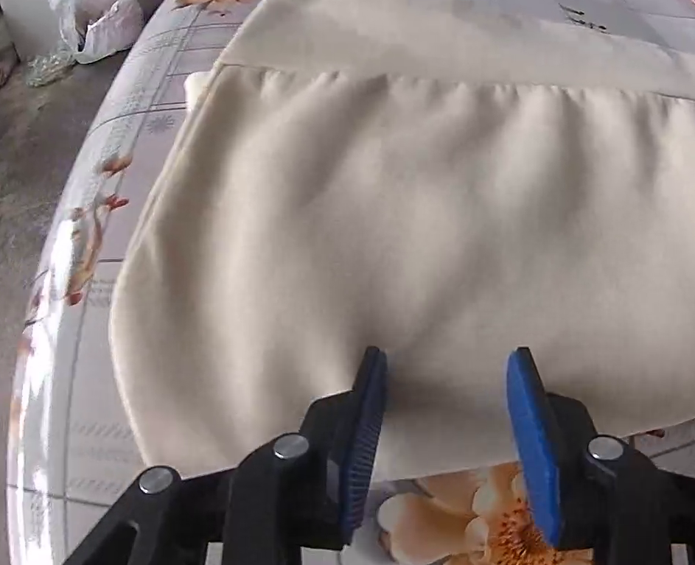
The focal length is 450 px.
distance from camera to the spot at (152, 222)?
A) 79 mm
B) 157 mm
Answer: B) 157 mm
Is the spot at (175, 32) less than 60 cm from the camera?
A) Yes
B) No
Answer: A) Yes
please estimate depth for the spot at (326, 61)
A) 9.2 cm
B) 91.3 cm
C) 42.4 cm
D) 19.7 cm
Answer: D) 19.7 cm
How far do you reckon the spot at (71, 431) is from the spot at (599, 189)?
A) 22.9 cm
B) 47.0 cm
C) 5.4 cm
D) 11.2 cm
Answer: A) 22.9 cm
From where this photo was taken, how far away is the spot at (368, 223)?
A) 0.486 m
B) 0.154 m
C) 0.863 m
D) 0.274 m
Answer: B) 0.154 m
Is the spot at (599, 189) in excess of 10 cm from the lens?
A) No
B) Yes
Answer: B) Yes
